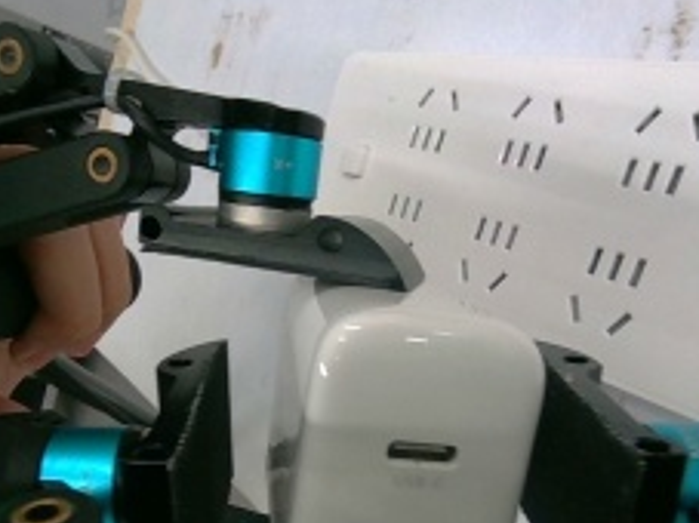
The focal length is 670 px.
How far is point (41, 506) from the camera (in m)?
0.082
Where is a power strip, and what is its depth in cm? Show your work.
Position in the image: (688, 213)
Endpoints: (632, 391), (643, 62)
Span in the image = √((643 − 632)² + (391 − 62)²) = 329 px
True span ≈ 9.0 cm
Depth = focal length × true span ÷ span in the image = 670 × 9.0 ÷ 329 = 18.3 cm
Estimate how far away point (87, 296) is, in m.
0.166
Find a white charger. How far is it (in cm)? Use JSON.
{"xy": [414, 376], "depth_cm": 6.2}
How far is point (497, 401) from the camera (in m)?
0.063
